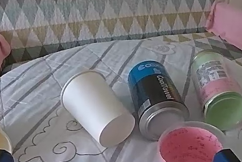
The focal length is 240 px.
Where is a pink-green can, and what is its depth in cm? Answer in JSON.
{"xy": [218, 90], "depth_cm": 27.7}
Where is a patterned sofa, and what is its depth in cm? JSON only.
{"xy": [102, 8], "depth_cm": 137.3}
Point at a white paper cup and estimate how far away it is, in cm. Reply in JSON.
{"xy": [96, 107], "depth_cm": 27.6}
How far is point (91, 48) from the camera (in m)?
0.55
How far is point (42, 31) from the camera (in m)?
1.31
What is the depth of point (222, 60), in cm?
33.7
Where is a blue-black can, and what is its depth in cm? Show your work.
Location: (155, 98)
Opposite edges: (134, 109), (175, 86)
Size in pixels = √((175 - 134)² + (109 - 86)²) = 47 px
Physical size ≈ 5.9 cm
Distance from the camera = focal length × physical size / size in pixels = 240 × 5.9 / 47 = 30.1 cm
